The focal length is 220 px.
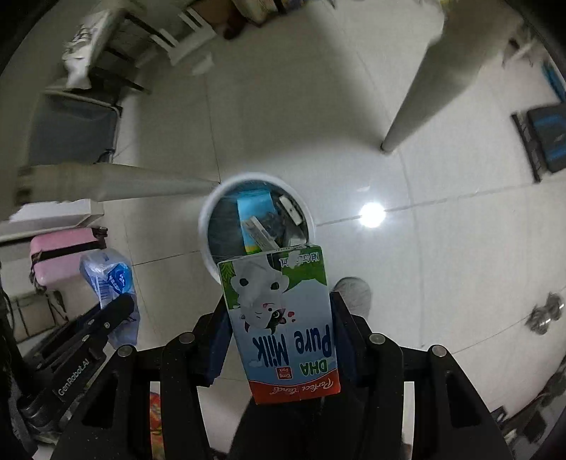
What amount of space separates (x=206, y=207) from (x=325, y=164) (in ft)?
1.182

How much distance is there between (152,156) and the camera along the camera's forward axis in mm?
754

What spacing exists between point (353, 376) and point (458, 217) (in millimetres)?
696

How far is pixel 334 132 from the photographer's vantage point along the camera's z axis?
576 millimetres

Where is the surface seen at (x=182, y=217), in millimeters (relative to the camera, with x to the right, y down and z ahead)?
(-355, -83, 737)

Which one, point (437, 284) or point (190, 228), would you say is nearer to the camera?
point (437, 284)

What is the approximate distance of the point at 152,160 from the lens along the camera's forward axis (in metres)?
0.754

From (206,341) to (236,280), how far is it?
0.108ft

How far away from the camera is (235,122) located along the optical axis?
64.8 cm

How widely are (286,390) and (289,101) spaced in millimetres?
722

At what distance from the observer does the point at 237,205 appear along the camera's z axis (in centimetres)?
49.9

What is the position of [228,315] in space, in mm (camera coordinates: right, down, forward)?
(-26, 37, 101)

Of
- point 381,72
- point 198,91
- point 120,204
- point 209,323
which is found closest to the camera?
point 209,323

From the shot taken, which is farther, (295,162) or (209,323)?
(295,162)

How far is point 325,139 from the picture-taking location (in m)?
0.585

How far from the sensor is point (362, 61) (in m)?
0.510

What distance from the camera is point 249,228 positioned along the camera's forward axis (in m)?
0.458
